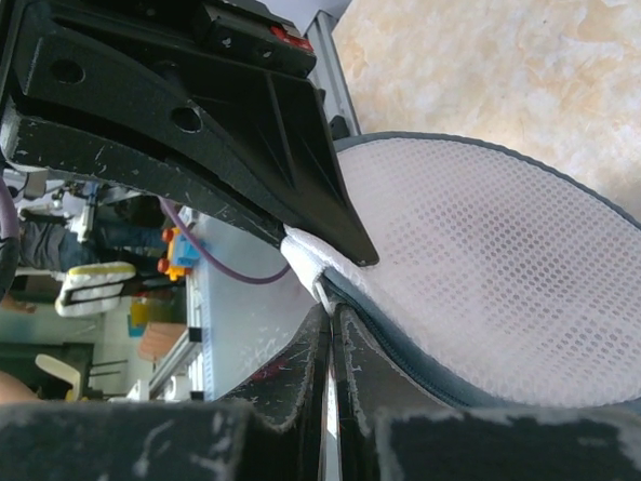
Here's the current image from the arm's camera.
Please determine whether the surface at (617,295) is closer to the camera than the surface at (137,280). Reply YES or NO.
YES.

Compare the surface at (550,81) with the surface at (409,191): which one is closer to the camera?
surface at (409,191)

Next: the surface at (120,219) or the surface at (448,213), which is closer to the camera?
surface at (448,213)

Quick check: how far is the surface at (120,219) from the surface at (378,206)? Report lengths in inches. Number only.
130.2

